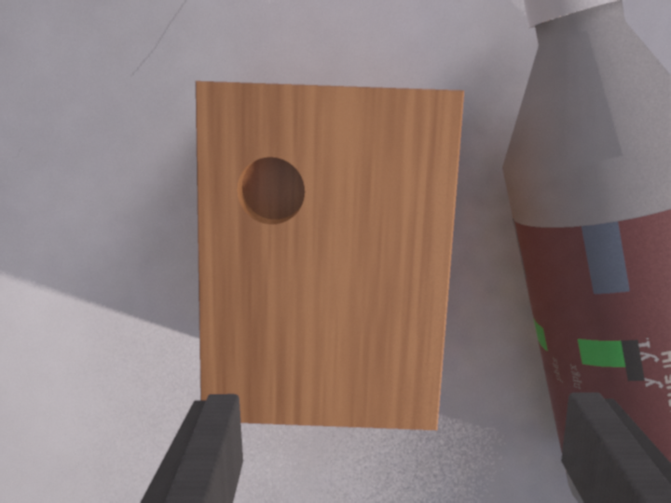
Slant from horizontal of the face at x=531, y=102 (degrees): 78
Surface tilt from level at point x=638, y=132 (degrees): 27
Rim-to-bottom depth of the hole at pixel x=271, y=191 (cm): 0.9
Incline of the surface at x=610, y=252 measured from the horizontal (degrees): 26
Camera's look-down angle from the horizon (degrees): 77
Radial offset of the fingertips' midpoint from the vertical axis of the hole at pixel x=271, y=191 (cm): 4.5
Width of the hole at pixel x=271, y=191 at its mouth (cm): 2.0
